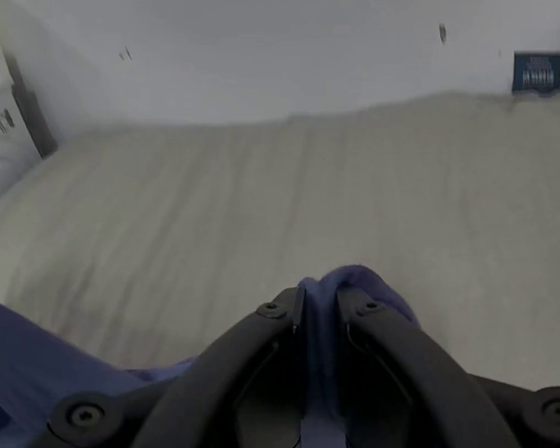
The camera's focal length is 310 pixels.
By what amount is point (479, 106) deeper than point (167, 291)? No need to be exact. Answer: 172 mm
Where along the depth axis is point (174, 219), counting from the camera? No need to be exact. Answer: 564 mm
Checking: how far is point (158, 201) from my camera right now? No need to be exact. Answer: 620 mm
